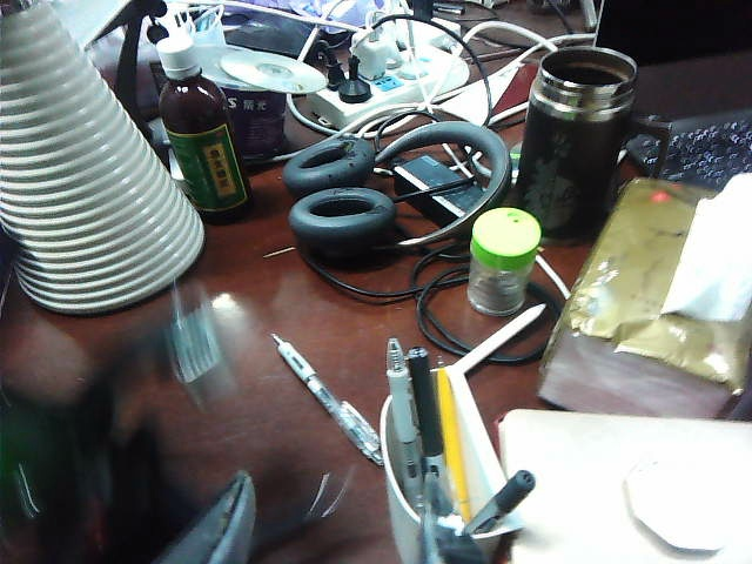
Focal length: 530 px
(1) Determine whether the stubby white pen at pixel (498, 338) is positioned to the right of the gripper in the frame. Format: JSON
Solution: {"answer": true}
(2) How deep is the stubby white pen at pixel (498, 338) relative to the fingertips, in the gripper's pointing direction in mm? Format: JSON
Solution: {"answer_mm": 274}
